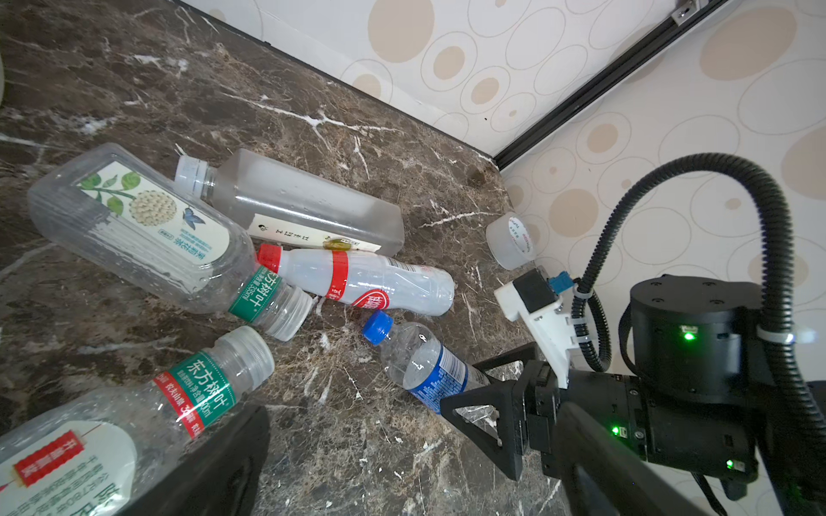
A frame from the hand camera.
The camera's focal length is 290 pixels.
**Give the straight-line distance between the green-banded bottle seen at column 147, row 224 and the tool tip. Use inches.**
approx. 8 inches

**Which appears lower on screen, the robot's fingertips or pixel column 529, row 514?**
pixel column 529, row 514

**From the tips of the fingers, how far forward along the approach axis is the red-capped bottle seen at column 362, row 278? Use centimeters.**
approx. 18 centimeters

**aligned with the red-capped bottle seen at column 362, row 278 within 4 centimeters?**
no

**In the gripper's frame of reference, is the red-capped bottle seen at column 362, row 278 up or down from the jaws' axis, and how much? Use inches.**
2 inches down

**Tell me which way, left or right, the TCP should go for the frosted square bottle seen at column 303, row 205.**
left

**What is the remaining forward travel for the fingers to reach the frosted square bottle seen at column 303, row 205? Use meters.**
approx. 0.19 meters

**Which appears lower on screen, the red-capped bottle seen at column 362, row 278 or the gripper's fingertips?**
the gripper's fingertips

